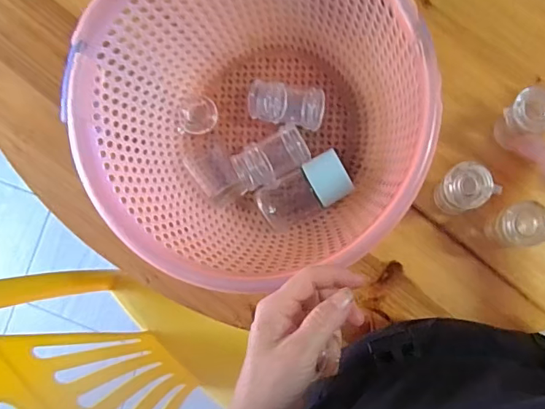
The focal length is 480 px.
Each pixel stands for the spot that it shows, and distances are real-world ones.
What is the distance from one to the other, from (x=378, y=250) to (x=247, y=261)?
0.506ft

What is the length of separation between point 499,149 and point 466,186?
0.113 meters

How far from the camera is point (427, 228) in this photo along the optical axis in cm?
53.8

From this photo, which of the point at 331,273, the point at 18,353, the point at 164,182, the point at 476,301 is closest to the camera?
the point at 331,273

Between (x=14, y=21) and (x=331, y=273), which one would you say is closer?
(x=331, y=273)

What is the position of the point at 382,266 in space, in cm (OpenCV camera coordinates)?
(12.9, 7.3, 54.2)

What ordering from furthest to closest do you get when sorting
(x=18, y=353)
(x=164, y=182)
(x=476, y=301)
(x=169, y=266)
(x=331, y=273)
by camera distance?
(x=18, y=353) → (x=164, y=182) → (x=476, y=301) → (x=169, y=266) → (x=331, y=273)

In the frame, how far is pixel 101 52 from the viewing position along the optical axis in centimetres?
53.5

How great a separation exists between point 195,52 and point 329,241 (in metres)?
0.286

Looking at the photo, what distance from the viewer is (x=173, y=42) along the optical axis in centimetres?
58.8

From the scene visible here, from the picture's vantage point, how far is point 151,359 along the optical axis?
864 mm

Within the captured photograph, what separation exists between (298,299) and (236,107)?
308mm

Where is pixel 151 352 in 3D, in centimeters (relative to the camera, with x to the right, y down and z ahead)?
(-21.3, 27.0, 88.7)

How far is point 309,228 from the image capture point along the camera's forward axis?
0.549 metres

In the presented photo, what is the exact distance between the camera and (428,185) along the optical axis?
1.784 feet

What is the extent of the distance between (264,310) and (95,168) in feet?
0.808

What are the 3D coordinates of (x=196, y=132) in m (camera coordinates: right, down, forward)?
(-0.087, -0.084, 0.601)

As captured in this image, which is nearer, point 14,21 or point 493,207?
point 493,207

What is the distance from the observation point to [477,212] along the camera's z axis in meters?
0.525

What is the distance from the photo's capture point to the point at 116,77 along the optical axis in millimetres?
556

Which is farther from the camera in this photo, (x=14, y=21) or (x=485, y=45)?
(x=14, y=21)

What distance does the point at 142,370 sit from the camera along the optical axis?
0.807m

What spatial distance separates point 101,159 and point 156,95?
12.2 cm
